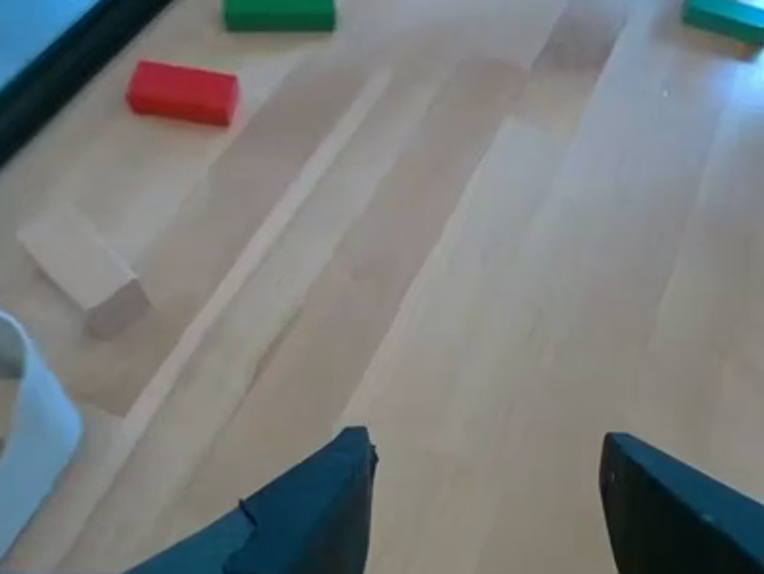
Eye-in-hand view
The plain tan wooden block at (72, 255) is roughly 3.0 centimetres across.
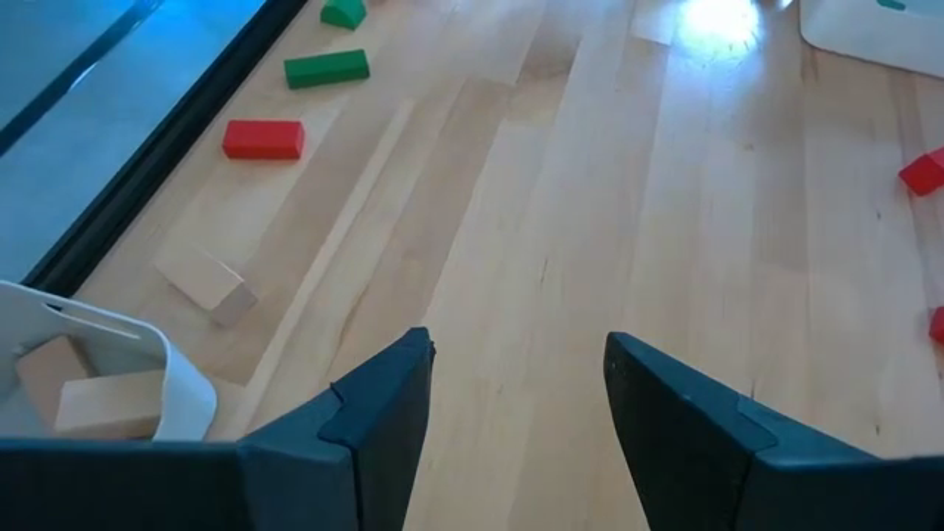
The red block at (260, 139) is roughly 3.2 centimetres across.
